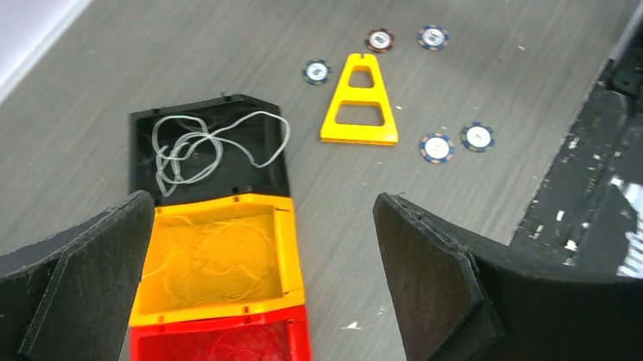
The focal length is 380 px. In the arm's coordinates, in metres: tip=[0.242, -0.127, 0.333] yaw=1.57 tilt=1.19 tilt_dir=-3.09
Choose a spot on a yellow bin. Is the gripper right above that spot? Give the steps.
Yellow bin: pixel (260, 283)
Where the gripper would land: (307, 250)
Offset right in the image ≈ -0.056 m
Offset up in the image ≈ -0.038 m
Image right, in the arm's axes = (cos(yaw), sin(yaw)) = (cos(1.57), sin(1.57)) = (0.001, 1.000)
Image up, in the arm's axes = (-sin(yaw), cos(yaw)) = (-1.000, 0.001)
Move = offset right · image right + offset up · image up = -0.056 · (0.001, 1.000) + (-0.038) · (-1.000, 0.001) = (0.038, -0.056) m
New position = tip + move = (0.242, -0.127) + (0.038, -0.056) = (0.280, -0.183) m
Length of the move = √(0.038² + (-0.056)²) = 0.068 m
Lined up (within 0.02 m)? 0.068 ≥ 0.02, so no
